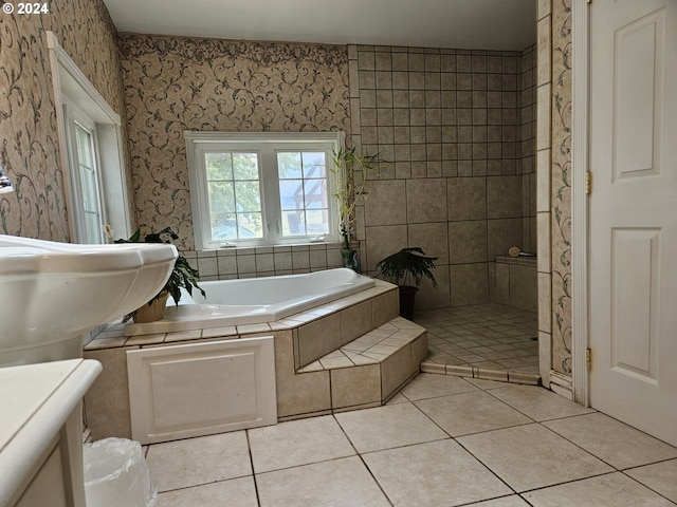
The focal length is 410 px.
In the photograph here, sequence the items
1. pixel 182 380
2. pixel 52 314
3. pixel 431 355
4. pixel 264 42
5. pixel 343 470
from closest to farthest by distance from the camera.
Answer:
1. pixel 52 314
2. pixel 343 470
3. pixel 182 380
4. pixel 431 355
5. pixel 264 42

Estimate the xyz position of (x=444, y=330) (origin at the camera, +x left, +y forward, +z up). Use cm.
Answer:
(-83, 320, -60)

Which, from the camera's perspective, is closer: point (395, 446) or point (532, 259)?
point (395, 446)

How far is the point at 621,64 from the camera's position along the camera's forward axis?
1.64m

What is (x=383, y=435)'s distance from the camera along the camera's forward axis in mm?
1748

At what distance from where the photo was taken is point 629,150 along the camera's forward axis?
5.36 ft

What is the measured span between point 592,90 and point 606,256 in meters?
0.72

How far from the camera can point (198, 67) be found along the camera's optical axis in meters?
3.27

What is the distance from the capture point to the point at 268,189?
3.54 m

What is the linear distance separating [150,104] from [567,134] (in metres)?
2.93

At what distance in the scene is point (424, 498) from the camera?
1348 mm

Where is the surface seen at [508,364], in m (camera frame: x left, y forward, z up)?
(-0.98, 2.37, -0.65)

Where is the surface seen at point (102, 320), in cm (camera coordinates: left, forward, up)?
(54, 93, -15)

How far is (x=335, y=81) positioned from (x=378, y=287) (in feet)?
6.16

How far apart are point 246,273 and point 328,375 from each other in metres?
1.70

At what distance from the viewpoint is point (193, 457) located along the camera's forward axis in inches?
65.0

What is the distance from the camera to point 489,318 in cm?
348

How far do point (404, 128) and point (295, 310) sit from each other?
2.30 meters

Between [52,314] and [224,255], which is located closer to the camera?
[52,314]

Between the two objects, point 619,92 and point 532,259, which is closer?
point 619,92

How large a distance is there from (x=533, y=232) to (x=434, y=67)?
5.94 feet

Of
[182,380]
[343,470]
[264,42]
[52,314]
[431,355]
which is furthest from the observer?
[264,42]

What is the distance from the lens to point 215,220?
348cm
